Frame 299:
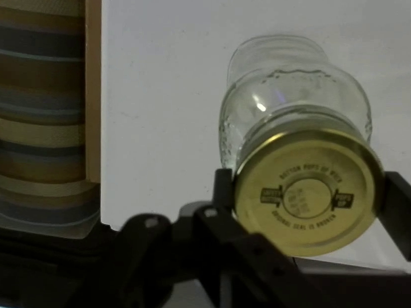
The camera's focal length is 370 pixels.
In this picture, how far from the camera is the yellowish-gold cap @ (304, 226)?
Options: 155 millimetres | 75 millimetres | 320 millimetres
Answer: 155 millimetres
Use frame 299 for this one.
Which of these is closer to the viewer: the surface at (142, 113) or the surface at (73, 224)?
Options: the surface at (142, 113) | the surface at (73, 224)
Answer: the surface at (142, 113)
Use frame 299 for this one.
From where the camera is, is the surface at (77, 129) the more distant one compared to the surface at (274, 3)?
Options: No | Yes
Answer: Yes
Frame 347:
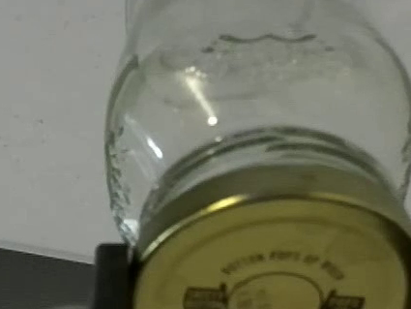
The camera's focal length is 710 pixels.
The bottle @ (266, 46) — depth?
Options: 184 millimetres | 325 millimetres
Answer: 184 millimetres
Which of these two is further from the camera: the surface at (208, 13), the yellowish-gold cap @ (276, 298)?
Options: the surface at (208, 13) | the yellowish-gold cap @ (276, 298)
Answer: the surface at (208, 13)
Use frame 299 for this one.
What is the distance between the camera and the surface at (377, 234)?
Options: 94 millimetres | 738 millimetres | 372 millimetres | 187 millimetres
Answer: 372 millimetres
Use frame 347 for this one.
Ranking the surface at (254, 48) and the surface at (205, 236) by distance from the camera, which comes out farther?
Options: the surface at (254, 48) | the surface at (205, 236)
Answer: the surface at (254, 48)
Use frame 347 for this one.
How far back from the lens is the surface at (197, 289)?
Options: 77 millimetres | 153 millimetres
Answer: 153 millimetres
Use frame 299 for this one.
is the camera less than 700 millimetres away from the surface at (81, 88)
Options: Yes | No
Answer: Yes
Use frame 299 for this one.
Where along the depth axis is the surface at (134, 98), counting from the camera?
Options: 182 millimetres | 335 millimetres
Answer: 335 millimetres
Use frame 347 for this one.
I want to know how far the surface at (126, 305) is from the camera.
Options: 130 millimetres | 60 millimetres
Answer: 130 millimetres
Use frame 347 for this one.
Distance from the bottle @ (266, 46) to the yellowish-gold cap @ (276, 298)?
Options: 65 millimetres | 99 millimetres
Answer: 65 millimetres
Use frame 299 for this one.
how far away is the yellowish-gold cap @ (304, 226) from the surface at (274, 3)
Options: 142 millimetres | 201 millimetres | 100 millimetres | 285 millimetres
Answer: 201 millimetres
